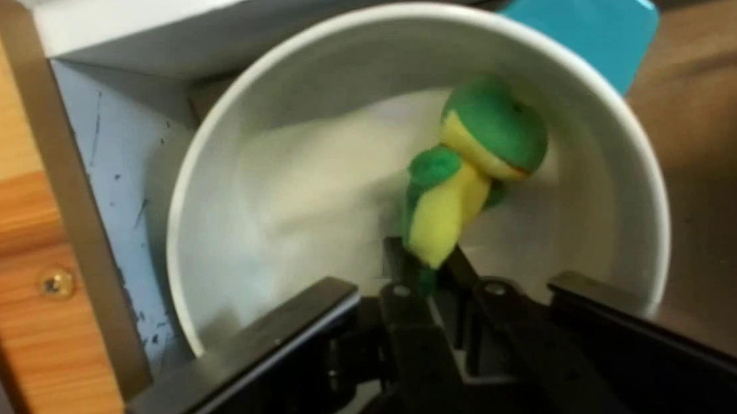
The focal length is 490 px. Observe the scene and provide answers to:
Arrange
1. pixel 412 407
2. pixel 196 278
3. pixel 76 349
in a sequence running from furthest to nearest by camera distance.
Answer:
pixel 196 278
pixel 76 349
pixel 412 407

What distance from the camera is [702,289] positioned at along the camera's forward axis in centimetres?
18.4

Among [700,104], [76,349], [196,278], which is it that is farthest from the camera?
[700,104]

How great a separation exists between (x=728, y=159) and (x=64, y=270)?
20.5 cm

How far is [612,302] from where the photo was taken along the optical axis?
0.12m

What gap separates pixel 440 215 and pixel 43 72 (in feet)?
0.34

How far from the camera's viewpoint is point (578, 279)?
0.424ft

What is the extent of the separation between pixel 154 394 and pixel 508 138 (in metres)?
0.11

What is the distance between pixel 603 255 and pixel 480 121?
53mm

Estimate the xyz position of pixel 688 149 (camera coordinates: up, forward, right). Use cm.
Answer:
(2.0, 17.5, 11.0)

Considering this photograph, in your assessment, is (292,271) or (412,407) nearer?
(412,407)

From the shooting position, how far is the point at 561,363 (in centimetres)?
9.1

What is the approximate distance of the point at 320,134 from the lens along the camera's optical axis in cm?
16.9

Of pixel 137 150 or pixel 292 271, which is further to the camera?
pixel 292 271

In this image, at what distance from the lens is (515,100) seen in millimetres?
143

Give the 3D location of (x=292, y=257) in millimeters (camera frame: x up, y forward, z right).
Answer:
(-18, 175, -28)

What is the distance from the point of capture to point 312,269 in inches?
7.05

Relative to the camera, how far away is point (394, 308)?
0.12 meters

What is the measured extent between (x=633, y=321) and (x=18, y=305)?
13.5 centimetres

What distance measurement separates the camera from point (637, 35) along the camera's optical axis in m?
0.12

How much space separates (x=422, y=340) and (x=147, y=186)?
91 millimetres

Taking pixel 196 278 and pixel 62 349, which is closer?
pixel 62 349

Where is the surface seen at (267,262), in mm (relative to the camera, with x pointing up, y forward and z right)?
(-19, 168, -35)
